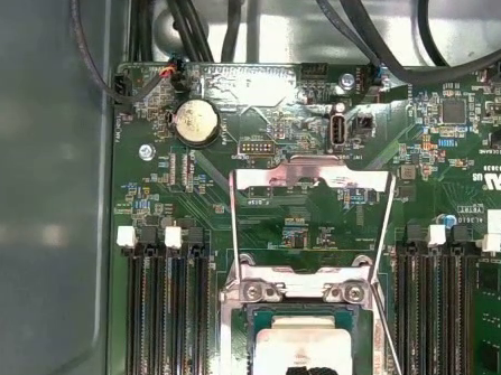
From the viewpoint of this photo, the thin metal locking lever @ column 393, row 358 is 0.195m away.
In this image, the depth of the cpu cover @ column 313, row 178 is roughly 0.201m.
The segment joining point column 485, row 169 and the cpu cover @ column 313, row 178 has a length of 0.084m.
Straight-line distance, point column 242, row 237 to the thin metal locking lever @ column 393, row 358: 0.089m.
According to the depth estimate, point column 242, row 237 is 0.208m from the camera.
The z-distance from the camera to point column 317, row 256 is 0.205m.
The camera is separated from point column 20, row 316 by 0.143m.
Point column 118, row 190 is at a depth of 0.214m.
